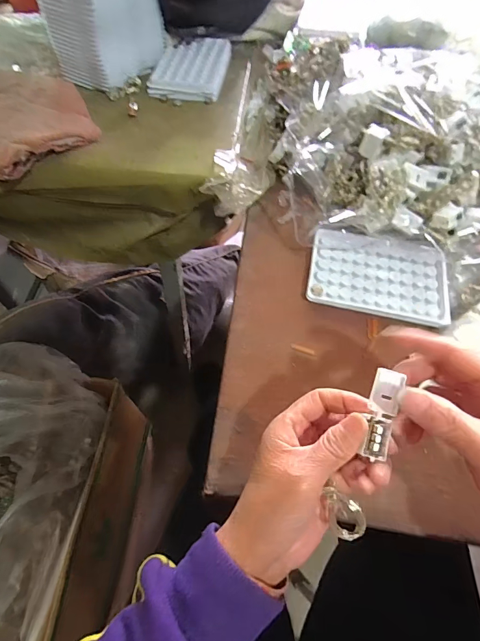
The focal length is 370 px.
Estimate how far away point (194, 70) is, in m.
0.505
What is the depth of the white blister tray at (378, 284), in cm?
37.7
